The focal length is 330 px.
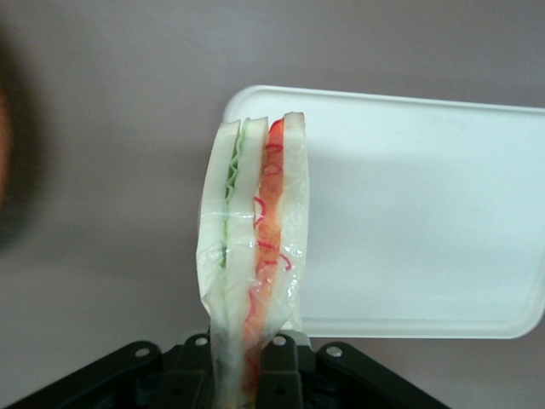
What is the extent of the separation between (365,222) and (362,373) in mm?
260

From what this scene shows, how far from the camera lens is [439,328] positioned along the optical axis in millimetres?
398

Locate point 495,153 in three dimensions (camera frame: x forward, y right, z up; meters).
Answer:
(0.330, 0.222, 0.055)

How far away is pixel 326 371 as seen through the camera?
104 mm

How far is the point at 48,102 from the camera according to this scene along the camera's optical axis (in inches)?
11.39

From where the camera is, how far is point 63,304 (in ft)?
1.170

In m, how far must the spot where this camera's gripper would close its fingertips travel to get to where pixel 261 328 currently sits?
0.046

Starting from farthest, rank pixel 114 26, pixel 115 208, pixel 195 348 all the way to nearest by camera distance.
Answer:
1. pixel 115 208
2. pixel 114 26
3. pixel 195 348

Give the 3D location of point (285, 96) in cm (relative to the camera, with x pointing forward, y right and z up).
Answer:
(30.0, 1.0, 10.2)

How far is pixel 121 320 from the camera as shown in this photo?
0.368 meters

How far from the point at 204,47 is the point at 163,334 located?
1.005 ft

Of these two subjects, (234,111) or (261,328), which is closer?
(261,328)

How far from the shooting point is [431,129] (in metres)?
0.318

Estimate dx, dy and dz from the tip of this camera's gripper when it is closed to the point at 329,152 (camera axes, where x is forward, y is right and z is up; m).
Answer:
(0.156, 0.065, 0.107)

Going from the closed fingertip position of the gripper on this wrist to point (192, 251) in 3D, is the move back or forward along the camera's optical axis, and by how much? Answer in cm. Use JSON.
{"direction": "forward", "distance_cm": 18.3}

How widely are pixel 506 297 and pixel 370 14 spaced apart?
13.78 inches

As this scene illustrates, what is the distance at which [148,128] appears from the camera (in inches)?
11.91

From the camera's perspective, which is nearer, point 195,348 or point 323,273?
point 195,348

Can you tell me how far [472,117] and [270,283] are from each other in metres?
0.294

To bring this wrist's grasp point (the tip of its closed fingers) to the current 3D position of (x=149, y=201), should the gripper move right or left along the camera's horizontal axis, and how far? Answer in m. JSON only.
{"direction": "left", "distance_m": 0.112}

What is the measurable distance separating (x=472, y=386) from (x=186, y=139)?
0.472 meters

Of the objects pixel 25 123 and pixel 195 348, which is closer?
pixel 195 348

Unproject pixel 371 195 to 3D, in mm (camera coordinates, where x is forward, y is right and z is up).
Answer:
(337, 99, 14)

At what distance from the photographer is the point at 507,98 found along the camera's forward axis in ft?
1.029

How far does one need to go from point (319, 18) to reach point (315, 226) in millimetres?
192

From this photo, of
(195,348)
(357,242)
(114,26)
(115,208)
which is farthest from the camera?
(357,242)

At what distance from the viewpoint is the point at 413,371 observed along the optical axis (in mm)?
418
